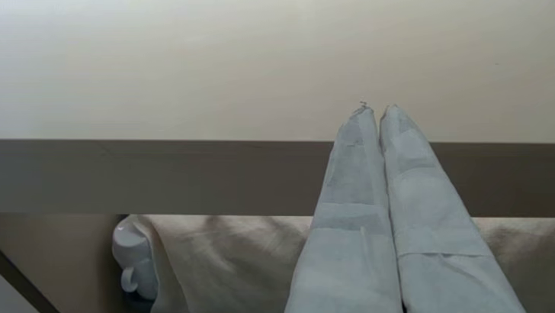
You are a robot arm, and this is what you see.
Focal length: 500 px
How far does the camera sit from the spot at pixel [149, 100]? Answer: 395 mm
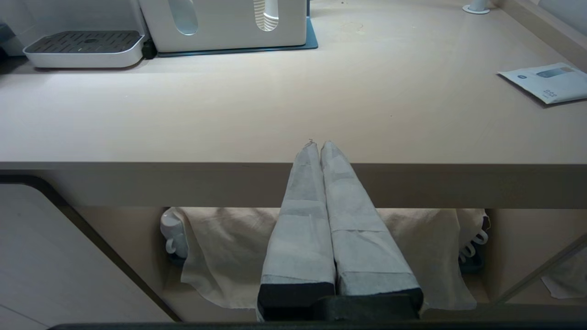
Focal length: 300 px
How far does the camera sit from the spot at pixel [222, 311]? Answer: 782 mm
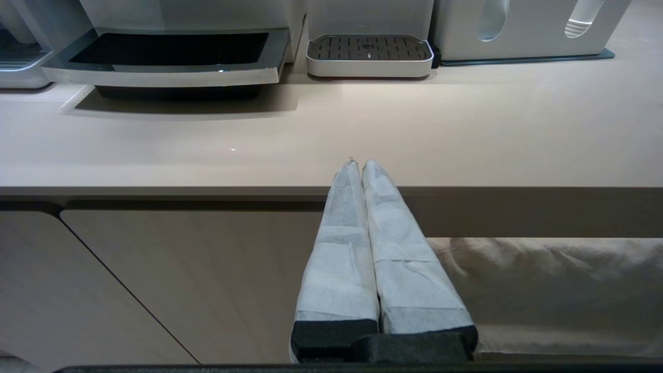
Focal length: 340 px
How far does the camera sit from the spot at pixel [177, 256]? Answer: 446 mm
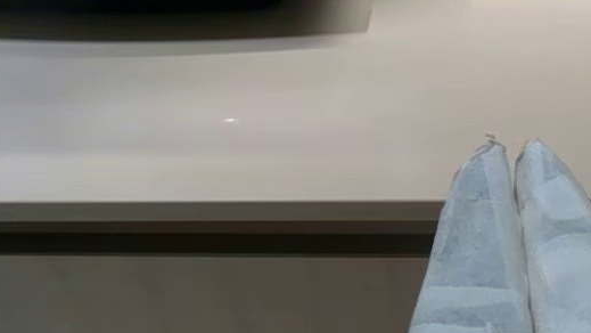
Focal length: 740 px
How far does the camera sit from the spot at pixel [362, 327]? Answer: 413 mm
